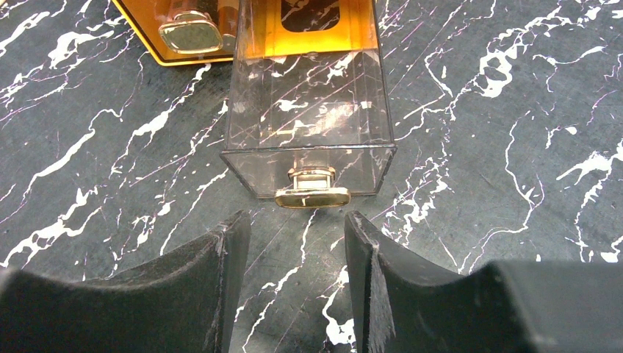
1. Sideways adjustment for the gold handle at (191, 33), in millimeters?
Estimate: 71 mm left.
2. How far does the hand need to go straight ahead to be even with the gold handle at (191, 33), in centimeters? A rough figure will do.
The gold handle at (191, 33): 13 cm.
